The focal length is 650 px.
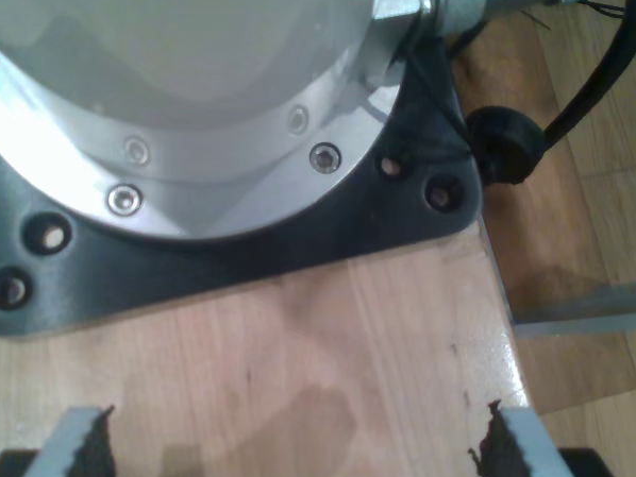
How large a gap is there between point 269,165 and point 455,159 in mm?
57

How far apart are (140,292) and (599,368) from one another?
0.94 m

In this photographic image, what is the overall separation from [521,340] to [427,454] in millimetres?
827

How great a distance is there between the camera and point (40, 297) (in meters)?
0.17

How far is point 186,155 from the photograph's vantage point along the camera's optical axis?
151mm

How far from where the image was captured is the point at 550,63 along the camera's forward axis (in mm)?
1041

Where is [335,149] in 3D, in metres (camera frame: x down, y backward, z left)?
(-0.025, -0.178, -0.005)

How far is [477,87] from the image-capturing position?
1.02m

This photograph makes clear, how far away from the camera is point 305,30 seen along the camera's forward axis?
0.376 ft

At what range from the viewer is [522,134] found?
19.1 centimetres

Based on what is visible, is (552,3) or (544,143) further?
(544,143)

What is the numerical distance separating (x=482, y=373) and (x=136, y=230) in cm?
10.5

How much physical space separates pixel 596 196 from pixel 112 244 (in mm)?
963

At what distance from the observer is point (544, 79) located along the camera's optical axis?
3.399 feet

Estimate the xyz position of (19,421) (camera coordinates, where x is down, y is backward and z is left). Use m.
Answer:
(0.048, -0.171, 0.079)

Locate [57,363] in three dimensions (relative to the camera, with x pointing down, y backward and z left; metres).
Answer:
(0.034, -0.175, 0.070)

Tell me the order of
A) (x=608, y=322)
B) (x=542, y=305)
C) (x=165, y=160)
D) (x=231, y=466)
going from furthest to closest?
(x=542, y=305)
(x=608, y=322)
(x=231, y=466)
(x=165, y=160)

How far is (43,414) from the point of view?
0.17 meters

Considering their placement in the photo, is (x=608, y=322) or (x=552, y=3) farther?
(x=608, y=322)

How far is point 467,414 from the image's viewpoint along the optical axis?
18.6 centimetres

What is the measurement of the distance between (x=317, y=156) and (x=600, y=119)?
0.97m

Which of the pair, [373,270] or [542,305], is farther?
[542,305]

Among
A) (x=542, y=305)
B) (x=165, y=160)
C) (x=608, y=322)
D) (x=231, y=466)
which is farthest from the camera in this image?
(x=542, y=305)
